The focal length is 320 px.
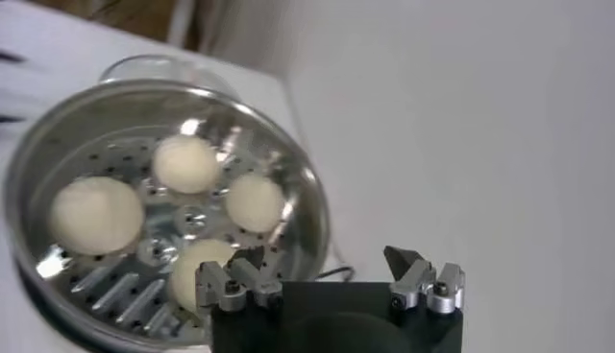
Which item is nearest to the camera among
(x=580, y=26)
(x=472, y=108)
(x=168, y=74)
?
(x=580, y=26)

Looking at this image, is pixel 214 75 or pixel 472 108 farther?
pixel 214 75

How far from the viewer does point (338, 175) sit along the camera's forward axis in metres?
0.66

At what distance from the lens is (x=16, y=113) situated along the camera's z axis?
1.432ft

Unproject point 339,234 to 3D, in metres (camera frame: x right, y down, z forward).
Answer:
(0.058, 0.102, 0.624)

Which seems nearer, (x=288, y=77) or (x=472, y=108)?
(x=472, y=108)

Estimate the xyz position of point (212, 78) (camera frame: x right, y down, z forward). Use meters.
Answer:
(-0.196, -0.211, 0.637)

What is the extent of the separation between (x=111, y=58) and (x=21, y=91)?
14.4 cm

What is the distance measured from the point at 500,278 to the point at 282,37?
0.75m

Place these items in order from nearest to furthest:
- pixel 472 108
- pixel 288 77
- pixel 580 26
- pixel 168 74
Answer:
pixel 580 26
pixel 472 108
pixel 168 74
pixel 288 77

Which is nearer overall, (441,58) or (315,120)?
(441,58)

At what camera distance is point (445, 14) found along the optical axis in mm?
477

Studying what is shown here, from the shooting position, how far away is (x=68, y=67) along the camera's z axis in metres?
0.50

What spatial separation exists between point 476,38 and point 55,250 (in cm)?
60.3

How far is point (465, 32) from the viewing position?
44.8 centimetres

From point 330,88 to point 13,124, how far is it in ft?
1.77

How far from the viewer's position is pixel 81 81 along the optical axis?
1.644 feet

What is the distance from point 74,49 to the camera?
52.0 cm

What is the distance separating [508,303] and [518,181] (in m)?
0.14

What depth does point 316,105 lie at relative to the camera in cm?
73.5

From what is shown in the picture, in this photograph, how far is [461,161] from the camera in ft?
1.43

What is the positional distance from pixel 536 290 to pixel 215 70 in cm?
64.5

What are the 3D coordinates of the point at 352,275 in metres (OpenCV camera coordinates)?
(0.075, 0.167, 0.566)
